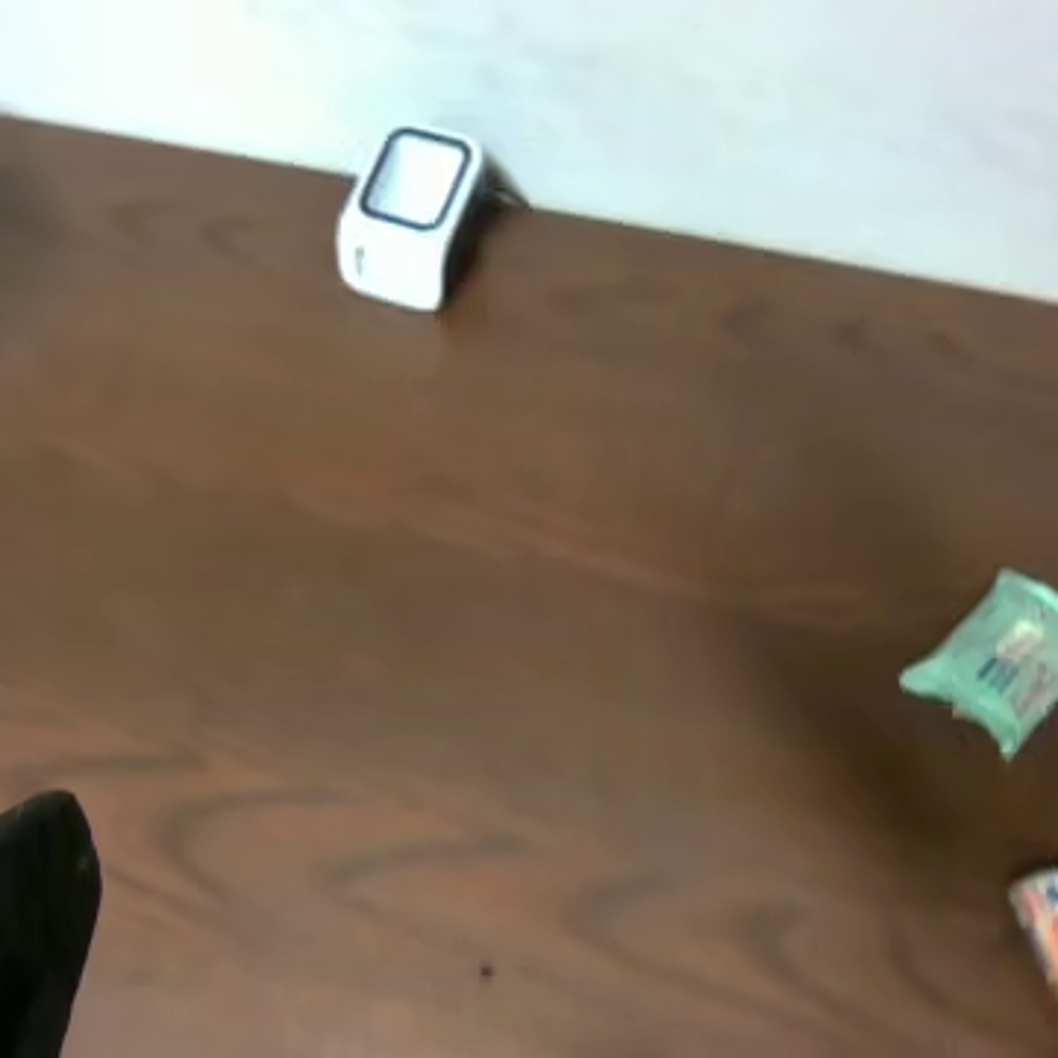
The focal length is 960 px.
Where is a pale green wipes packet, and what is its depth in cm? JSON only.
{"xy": [1030, 645], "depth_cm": 58.7}
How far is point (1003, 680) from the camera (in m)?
0.569
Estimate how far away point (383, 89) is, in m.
0.776
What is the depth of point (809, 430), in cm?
71.3
